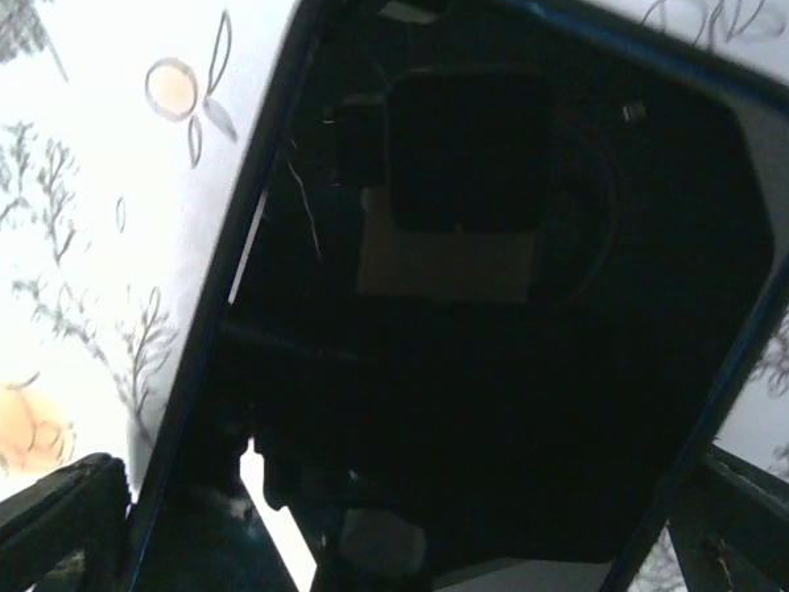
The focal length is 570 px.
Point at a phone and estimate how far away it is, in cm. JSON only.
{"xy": [535, 203], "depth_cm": 8.5}
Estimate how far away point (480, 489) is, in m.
0.096
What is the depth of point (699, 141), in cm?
8.1
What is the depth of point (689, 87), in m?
0.080
